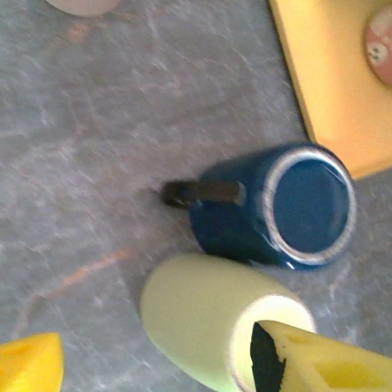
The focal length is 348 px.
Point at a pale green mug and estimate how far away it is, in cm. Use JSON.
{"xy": [213, 321], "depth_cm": 18.0}
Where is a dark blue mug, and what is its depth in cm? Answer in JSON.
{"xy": [288, 207], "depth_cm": 20.8}
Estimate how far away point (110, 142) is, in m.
0.260
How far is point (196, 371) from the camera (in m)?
0.192
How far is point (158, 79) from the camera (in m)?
0.275
